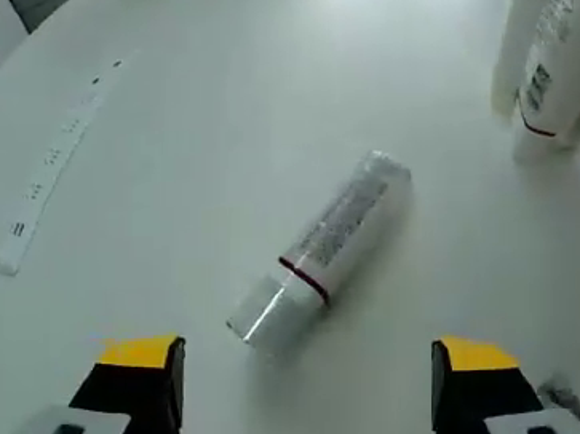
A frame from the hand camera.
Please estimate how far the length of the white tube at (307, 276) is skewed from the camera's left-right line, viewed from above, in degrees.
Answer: 47
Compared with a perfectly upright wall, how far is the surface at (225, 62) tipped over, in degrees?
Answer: 90
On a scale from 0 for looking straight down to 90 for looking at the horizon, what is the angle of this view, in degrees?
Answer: 31
